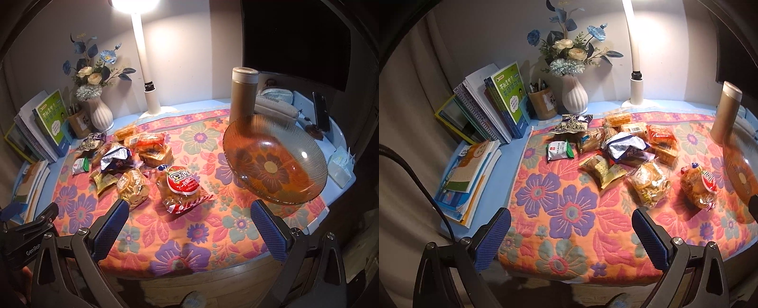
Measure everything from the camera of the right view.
Kindly provide the distance between the lamp post at pixel (636, 87) and the flowered cloth at pixel (568, 208). Answer in m. A rough figure will do. Tell me briefly.
approx 0.44 m
I'm wondering whether the green-and-white packet at pixel (559, 150) is less wide than 0.03 m. Return a boolean.
false
Please tell me the depth of the flowered cloth at pixel (568, 208) as seen from the camera. Answer in m. A rough figure will do. Tell me briefly.
0.28 m or so.
